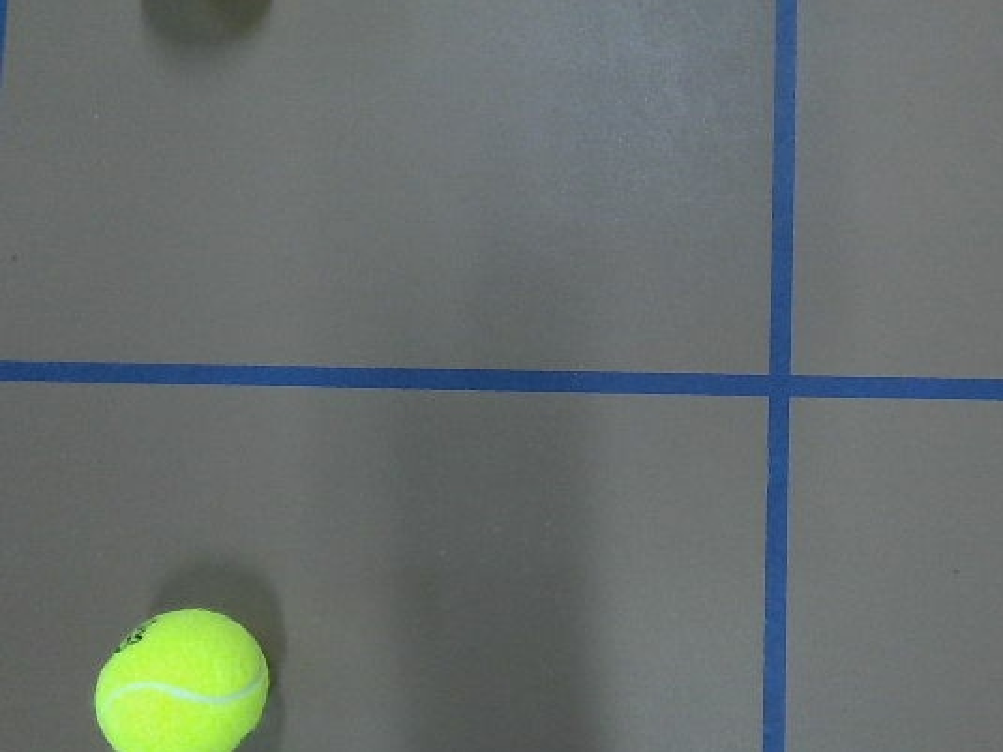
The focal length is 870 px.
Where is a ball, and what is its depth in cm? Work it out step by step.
Location: (180, 689)
Edges: (125, 641), (239, 744)
Size in the image = √((239 − 125)² + (744 − 641)²) = 154 px
Physical size ≈ 6.4 cm
Depth = focal length × physical size ÷ size in the image = 870 × 6.4 ÷ 154 = 36.2 cm
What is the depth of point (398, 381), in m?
0.419
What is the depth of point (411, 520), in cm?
41.5
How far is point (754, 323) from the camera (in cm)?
41.1
